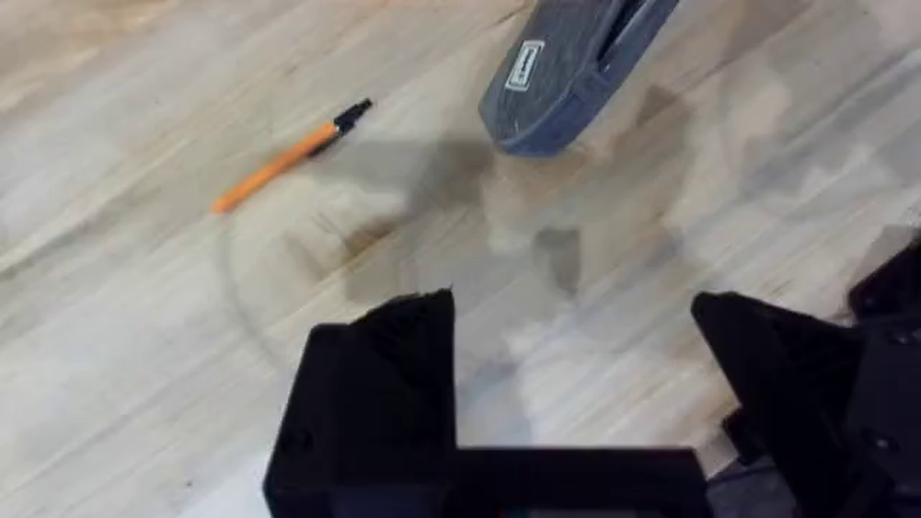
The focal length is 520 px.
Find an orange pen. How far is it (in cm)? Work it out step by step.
Position in the image: (281, 163)
Endpoints: (213, 211), (373, 104)
Apparent span = √((373 - 213)² + (211 - 104)²) = 192 px
Physical span ≈ 14.9 cm
Distance = focal length · physical span / apparent span = 520 · 14.9 / 192 = 40.4 cm
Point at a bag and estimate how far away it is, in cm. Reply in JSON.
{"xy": [567, 65], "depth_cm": 35.4}
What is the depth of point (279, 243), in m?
0.414
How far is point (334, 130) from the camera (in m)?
0.405
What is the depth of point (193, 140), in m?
0.397
